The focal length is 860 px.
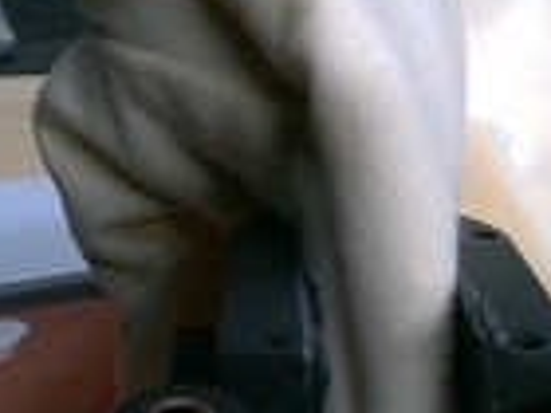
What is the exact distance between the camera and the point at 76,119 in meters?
0.112

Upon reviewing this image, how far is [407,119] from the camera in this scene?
8.5 cm

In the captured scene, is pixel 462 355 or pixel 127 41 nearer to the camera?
pixel 462 355

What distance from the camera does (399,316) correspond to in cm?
8.4

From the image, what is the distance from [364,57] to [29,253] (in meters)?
0.344

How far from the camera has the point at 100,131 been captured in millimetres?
110

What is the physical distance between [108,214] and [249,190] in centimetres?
2.5

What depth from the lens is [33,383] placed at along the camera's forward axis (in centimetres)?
31.2

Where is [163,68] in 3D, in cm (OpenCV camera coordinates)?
(-1.3, -1.6, 10.0)

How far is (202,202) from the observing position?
10.9 cm

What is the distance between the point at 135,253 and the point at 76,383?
21.7 centimetres

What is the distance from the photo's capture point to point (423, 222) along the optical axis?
0.278ft

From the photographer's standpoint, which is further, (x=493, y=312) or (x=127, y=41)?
(x=127, y=41)

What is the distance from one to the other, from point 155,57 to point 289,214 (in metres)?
0.025

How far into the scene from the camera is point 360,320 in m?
0.085

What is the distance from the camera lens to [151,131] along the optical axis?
0.107 metres

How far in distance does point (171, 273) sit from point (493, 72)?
2.83 inches

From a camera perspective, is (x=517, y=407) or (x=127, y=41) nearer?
(x=517, y=407)

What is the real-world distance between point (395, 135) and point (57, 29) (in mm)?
1569

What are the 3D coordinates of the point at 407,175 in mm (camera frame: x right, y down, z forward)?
(13, -3, 84)

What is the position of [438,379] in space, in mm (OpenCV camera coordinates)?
(16, 17, 84)
